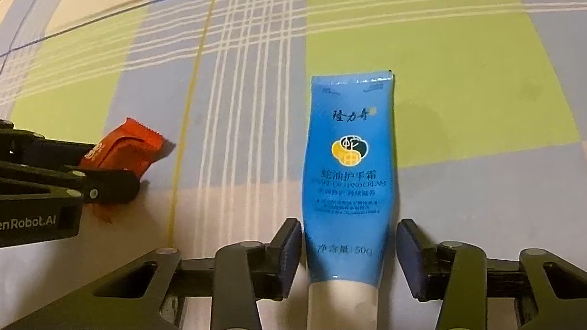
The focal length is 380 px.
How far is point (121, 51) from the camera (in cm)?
26.1
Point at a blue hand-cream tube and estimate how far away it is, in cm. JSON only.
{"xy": [349, 148], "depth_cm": 15.5}
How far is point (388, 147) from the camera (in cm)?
15.6
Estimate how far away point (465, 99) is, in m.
0.201
